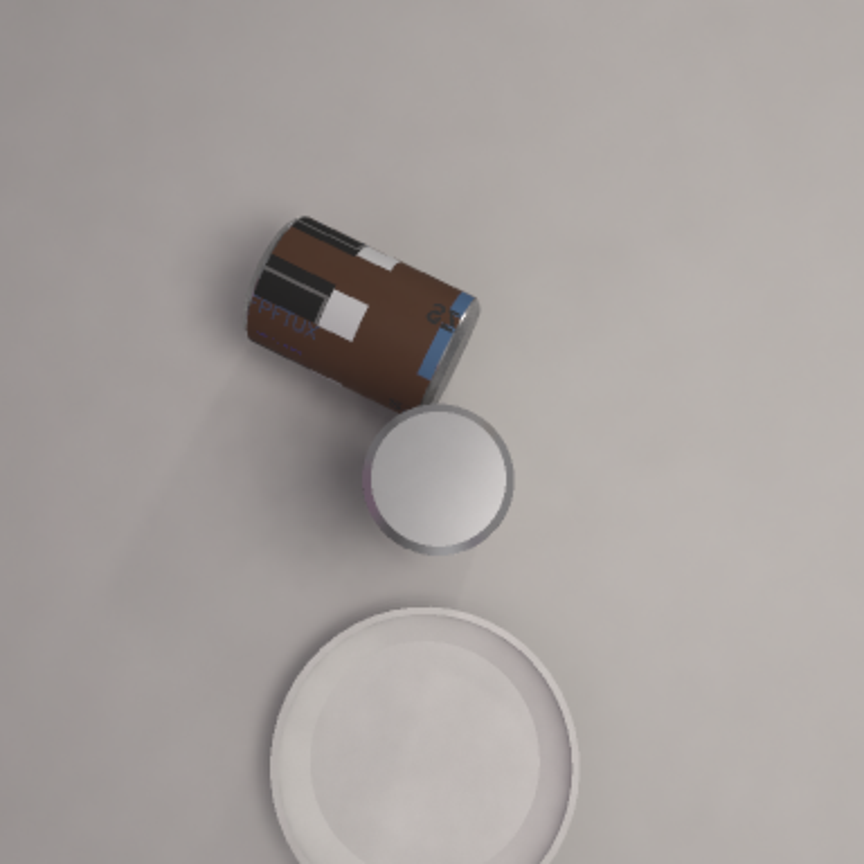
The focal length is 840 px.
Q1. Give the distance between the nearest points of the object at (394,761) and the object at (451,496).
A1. 2.9 cm

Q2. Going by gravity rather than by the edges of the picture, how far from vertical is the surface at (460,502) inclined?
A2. 90°

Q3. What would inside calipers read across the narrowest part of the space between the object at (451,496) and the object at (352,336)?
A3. 0.5 cm

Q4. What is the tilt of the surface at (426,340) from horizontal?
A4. 5°

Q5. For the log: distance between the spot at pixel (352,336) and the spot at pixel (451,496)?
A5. 10.9 cm

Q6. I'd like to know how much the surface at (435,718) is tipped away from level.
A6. 0°

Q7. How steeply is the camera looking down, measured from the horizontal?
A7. 83°

